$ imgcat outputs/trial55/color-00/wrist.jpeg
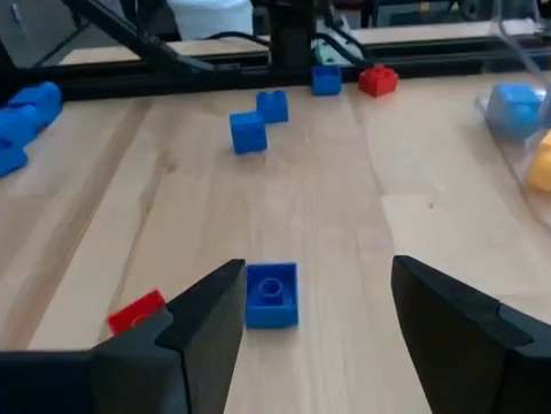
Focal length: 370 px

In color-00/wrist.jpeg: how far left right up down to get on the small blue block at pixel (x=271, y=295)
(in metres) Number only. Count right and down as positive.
-0.018, +0.066

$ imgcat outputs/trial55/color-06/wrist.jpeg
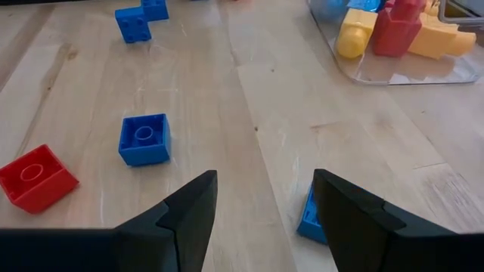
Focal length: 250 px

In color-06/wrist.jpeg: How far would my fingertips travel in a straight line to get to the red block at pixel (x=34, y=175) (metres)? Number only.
0.159

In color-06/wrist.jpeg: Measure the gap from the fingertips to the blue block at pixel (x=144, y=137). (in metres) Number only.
0.117

